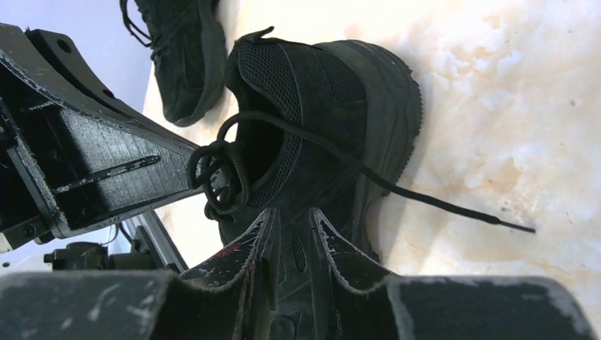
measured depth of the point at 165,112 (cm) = 39.0
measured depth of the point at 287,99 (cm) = 15.4
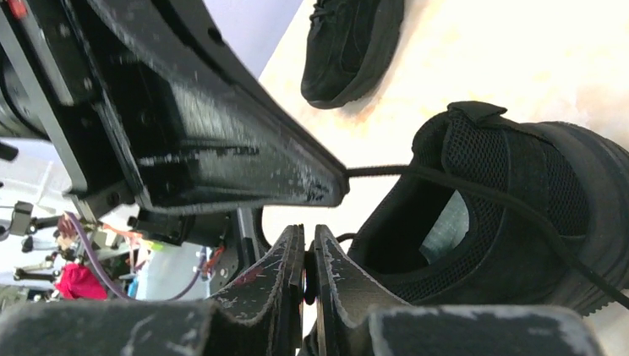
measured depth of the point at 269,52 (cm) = 75.1
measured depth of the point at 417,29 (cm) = 36.6
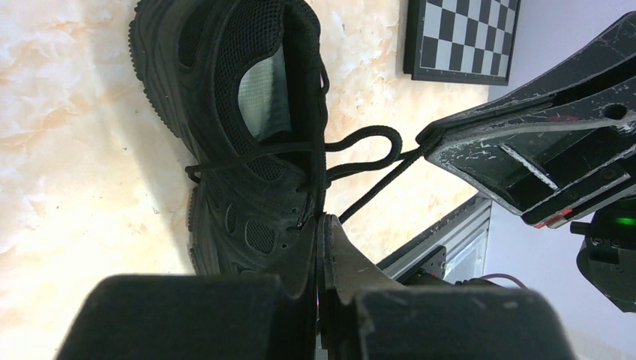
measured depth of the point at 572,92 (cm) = 15.1
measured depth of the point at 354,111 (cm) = 35.8
